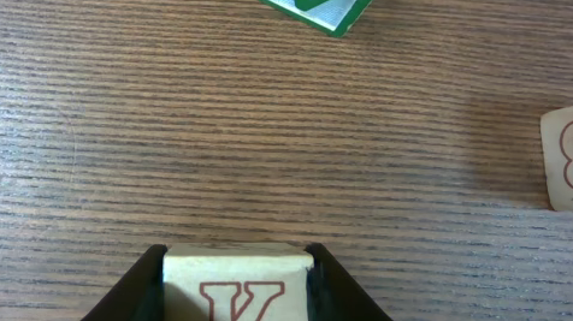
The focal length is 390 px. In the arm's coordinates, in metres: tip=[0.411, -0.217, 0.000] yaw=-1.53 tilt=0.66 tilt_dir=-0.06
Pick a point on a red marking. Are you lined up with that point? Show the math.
Red marking: at (235, 313)
Where the gripper would land if it went straight down: (236, 267)
Offset right in the image ≈ -0.001 m
Offset up in the image ≈ -0.006 m
Image right, in the arm's axes = (cos(yaw), sin(yaw)) = (cos(-1.53), sin(-1.53)) = (0.041, -0.999)
Image up, in the arm's axes = (-sin(yaw), cos(yaw)) = (0.999, 0.041)
Move = offset right * image right + offset up * image up = -0.001 * (0.041, -0.999) + (-0.006) * (0.999, 0.041) = (-0.006, 0.001) m
New position = tip + move = (0.411, -0.217) + (-0.006, 0.001) = (0.405, -0.216) m
Distance to move = sqrt((-0.006)^2 + 0.001^2) = 0.006 m
Lined up (within 0.02 m)? 0.006 < 0.02, so yes
